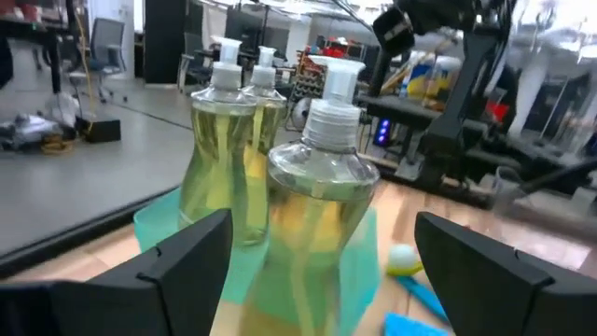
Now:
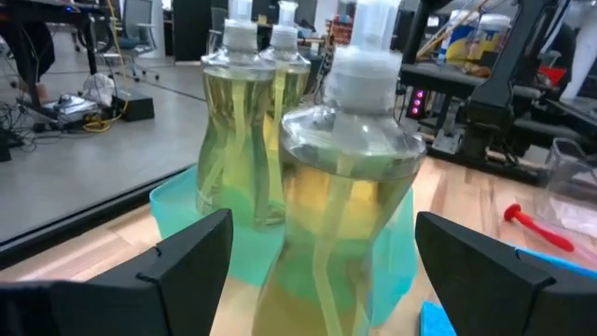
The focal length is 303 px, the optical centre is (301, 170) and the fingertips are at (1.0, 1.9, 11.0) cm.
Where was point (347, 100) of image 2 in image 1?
[319, 140]
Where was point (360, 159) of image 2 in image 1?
[329, 185]
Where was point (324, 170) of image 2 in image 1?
[301, 193]
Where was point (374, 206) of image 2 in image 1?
[339, 223]
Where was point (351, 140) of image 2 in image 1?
[322, 171]
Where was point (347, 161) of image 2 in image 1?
[319, 187]
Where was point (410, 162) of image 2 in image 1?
[368, 188]
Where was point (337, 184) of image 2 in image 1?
[311, 204]
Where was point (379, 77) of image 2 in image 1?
[344, 124]
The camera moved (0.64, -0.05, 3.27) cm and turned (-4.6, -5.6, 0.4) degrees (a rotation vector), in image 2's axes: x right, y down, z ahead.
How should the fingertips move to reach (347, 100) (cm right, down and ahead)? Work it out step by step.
Same point in image 1: (319, 140)
Lens distortion: small
With the camera's turn undone = (319, 140) rotated by (4.6, 5.6, -0.4) degrees = (349, 114)
Disparity in y = 114 - 100 = 14 px
Pixels from centre = 114 - 170 = -56 px
Depth = (focal length * move down - pixels from centre * move ahead) / disparity = (303 * (-0.05) - (-56) * 3.27) / 14 = (-15.15 - (-183.12)) / 14 = 167.97 / 14 = 12.0 cm
Right of the camera = (x - centre x) * depth / focal length = (347 - 301) * 12.0 / 303 = 1.8 cm
Down from the camera = (y - centre y) * depth / focal length = (100 - 170) * 12.0 / 303 = -2.8 cm
From the fingertips = (right, down, depth) - fingertips = (1.8, -2.8, 12.0) - (1.0, 1.9, 11.0) = (0.8, -4.7, 1.0) cm
If I closed now, would that point be between the fingertips? no
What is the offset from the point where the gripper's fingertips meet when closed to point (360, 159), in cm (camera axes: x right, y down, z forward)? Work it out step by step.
Same point in image 1: (329, 185)
Lens distortion: small
With the camera's turn undone = (329, 185) rotated by (4.6, 5.6, -0.4) degrees = (359, 160)
Disparity in x = 359 - 360 = -1 px, too small to triangulate
Depth ≈ 11.1 cm
Right of the camera = (x - centre x) * depth / focal length = (360 - 301) * 11.1 / 303 = 2.2 cm
Down from the camera = (y - centre y) * depth / focal length = (159 - 170) * 11.1 / 303 = -0.4 cm
From the fingertips = (right, down, depth) - fingertips = (2.2, -0.4, 11.1) - (1.0, 1.9, 11.0) = (1.2, -2.3, 0.1) cm
If I closed now, would that point be between the fingertips? no
